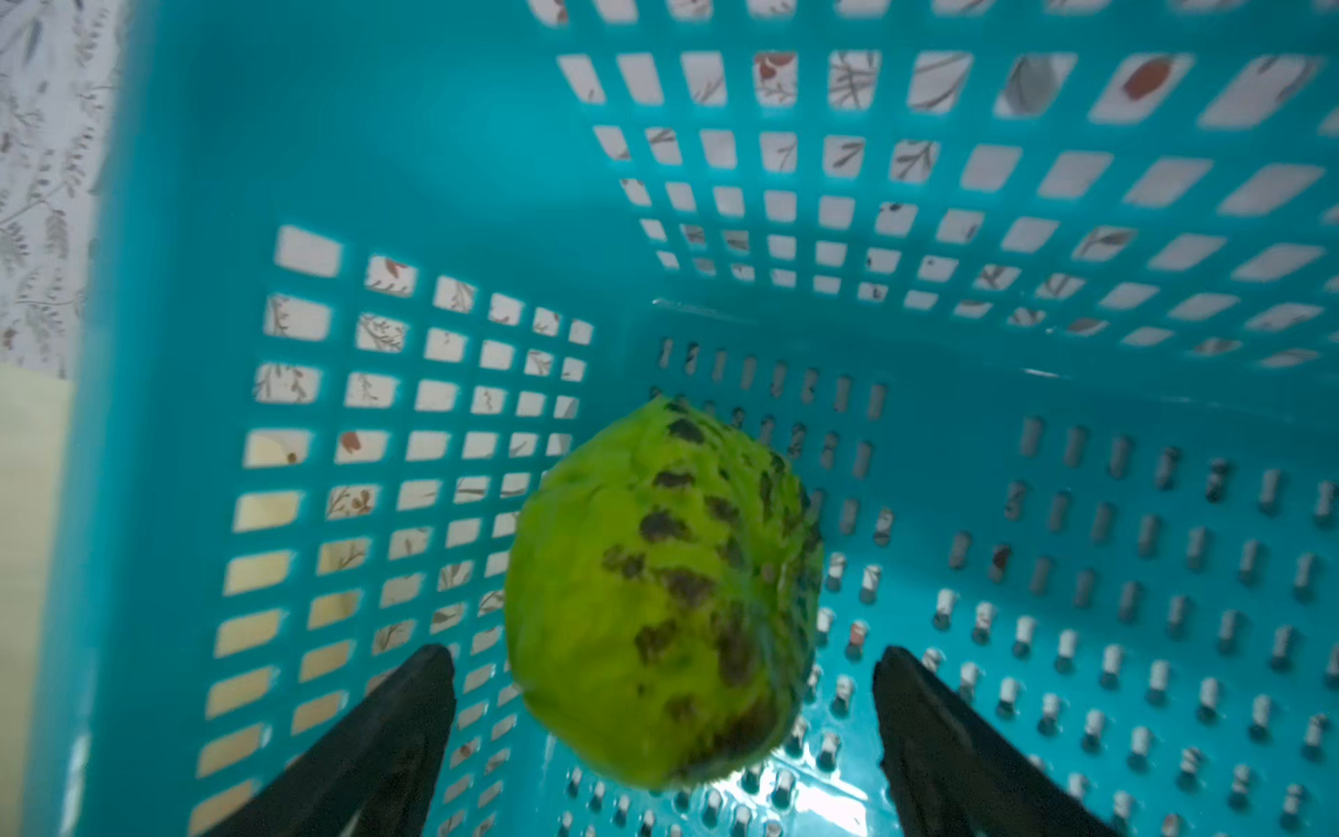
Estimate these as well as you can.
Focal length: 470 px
Looking at the picture, what's the actual width of the green fruit? Give it in cm. Use a full sentence. -> The span of the green fruit from edge to edge is 6.5cm.
Distance between the teal basket at pixel (x=434, y=146) and the green fruit at pixel (x=663, y=593) please
Give it in cm. Use a full sentence. -> Between the teal basket and the green fruit, the distance is 8.4cm.
From this vantage point, how far off is the teal basket? Give it in cm. Use a full sentence. -> From the lens, the teal basket is about 8.5cm away.
